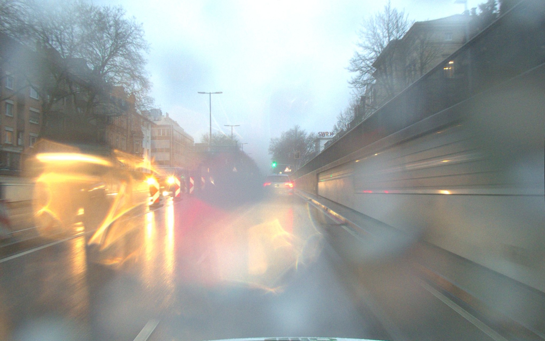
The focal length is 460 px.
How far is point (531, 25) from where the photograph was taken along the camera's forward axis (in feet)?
18.9

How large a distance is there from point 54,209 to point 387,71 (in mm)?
35887

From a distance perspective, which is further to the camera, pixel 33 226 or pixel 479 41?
pixel 33 226

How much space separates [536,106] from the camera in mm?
5264

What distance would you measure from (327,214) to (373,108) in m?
25.8

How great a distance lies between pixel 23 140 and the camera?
331 inches

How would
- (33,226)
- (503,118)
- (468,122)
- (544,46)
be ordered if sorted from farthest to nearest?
1. (33,226)
2. (468,122)
3. (503,118)
4. (544,46)

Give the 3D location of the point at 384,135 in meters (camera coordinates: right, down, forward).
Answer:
(3.08, -0.87, 13.09)

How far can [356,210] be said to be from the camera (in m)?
16.0

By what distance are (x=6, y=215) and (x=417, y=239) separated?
8.01 m

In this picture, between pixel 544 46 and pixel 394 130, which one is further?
pixel 394 130

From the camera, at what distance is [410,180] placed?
992 cm

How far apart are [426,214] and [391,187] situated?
9.13ft

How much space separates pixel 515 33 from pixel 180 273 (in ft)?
68.2

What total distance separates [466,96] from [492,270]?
2.81 m

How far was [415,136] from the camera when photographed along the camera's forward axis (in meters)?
9.23

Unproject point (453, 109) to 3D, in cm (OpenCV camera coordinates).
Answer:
(281, -88, 728)

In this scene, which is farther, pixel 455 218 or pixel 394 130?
pixel 394 130

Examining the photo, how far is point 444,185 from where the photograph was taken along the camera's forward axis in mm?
8097

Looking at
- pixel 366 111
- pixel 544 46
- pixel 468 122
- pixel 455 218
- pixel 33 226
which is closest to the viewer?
pixel 544 46

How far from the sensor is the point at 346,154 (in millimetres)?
19656

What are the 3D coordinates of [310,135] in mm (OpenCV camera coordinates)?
(5242, -4769, 72502)

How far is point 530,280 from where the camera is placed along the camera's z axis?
5318 millimetres
